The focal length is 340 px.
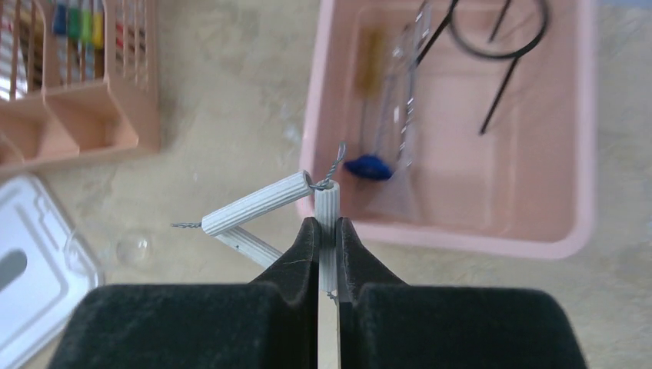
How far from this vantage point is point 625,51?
0.38 m

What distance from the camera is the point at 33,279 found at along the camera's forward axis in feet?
1.40

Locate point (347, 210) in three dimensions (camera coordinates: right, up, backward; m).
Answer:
(0.018, -0.024, -0.394)

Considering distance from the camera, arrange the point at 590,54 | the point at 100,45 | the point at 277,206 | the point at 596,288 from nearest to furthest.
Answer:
1. the point at 277,206
2. the point at 590,54
3. the point at 596,288
4. the point at 100,45

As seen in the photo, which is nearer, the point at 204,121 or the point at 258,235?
the point at 258,235

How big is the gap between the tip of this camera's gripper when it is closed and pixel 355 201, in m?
0.25

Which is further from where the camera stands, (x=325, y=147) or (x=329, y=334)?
(x=329, y=334)

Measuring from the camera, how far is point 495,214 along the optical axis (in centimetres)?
36.6

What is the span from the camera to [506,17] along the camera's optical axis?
0.37 metres

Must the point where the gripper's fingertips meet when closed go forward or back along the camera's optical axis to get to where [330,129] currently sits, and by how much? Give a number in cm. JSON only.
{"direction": "forward", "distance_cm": 16.0}

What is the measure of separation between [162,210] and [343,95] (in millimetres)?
276

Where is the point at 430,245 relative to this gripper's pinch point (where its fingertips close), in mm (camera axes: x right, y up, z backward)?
(72, -25, -91)

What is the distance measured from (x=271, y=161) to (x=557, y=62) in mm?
312

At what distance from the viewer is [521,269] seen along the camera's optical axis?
0.36 metres

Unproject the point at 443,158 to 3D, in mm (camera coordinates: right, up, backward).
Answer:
(130, 37, -391)

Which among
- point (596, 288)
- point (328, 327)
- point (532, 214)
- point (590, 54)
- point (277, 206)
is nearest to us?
point (328, 327)

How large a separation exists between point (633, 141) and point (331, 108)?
13.42 inches

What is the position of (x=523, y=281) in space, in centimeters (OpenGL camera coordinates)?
(20.8, -10.0, -36.1)

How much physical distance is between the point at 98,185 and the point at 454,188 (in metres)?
0.47

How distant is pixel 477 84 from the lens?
398 millimetres

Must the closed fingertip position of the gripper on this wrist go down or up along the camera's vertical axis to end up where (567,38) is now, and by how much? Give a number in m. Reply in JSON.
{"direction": "up", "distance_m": 0.137}

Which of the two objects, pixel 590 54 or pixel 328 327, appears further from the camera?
pixel 590 54

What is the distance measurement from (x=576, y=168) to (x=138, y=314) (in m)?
0.28

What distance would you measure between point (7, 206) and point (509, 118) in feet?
2.14

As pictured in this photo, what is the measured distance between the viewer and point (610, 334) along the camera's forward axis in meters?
0.34

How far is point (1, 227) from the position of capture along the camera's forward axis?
1.462 ft

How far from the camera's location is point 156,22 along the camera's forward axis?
47.7 centimetres
